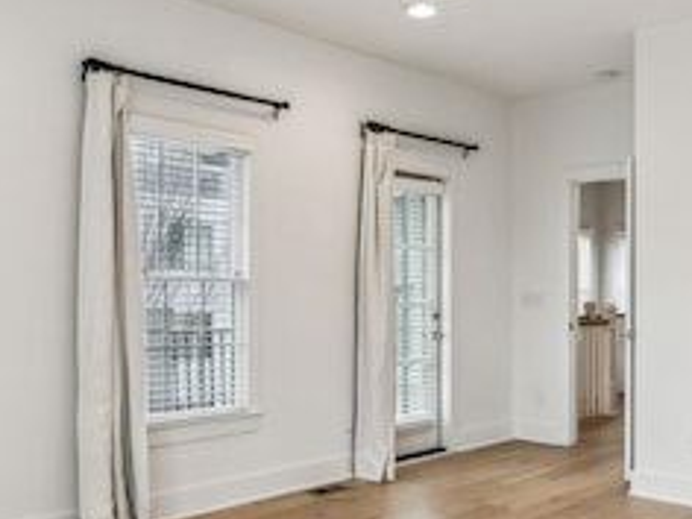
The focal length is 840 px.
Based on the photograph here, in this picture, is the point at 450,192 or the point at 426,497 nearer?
the point at 426,497

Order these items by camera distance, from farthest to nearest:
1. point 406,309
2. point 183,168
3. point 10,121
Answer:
point 406,309 > point 183,168 > point 10,121

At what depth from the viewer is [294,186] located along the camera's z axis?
16.8ft

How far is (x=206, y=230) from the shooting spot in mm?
4721

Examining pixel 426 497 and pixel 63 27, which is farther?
pixel 426 497

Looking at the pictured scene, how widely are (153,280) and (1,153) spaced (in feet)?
3.31

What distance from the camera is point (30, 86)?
3.94m

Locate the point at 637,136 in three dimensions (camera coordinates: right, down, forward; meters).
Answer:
(1.74, -0.72, 5.02)

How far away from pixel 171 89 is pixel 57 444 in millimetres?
1888

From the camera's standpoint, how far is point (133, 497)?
4.03 meters

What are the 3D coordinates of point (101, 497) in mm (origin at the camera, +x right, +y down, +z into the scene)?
(-1154, 1128, 3886)

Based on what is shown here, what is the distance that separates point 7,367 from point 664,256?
361 centimetres

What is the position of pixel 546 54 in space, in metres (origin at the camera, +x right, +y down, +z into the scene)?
(1.32, -1.33, 5.59)

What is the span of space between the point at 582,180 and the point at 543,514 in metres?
2.98

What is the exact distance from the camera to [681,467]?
4.76m

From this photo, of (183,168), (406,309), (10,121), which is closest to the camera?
(10,121)

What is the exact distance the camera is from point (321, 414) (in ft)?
17.1

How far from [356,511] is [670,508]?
1.77m

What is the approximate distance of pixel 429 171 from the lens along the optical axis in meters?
6.07

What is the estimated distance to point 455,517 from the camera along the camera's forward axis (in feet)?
14.6

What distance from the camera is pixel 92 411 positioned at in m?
3.91

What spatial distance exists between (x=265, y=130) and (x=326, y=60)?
0.74 meters

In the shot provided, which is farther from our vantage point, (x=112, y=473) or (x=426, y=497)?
(x=426, y=497)
